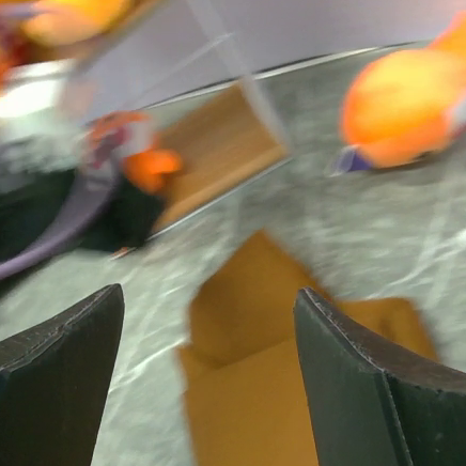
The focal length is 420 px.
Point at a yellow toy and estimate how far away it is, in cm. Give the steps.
Pixel: (413, 99)
Edge pixels: (397, 51), (448, 143)
Span in the image = √((448 - 397)² + (143 - 51)²) = 105 px
Actual span ≈ 10.1 cm
Distance from the camera = focal length × actual span / span in the image = 420 × 10.1 / 105 = 40.4 cm
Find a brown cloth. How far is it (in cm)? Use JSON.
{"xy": [245, 397], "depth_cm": 35.7}
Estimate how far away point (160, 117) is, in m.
0.729
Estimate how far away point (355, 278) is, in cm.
42.5
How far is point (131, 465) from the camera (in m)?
0.459
